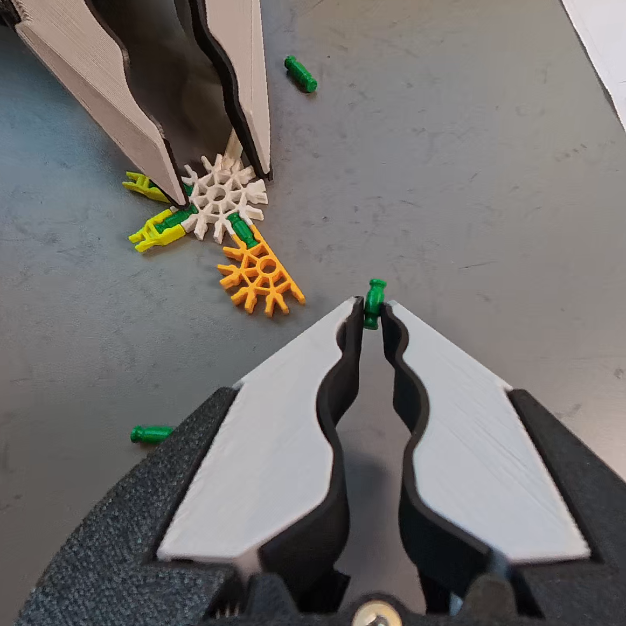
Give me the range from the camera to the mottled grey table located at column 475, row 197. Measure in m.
0.188
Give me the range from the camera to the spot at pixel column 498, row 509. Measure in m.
0.064
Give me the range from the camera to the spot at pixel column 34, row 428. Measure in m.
0.167
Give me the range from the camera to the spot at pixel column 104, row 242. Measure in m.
0.191
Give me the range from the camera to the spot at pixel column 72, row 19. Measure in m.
0.151
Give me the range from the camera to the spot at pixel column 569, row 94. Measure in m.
0.205
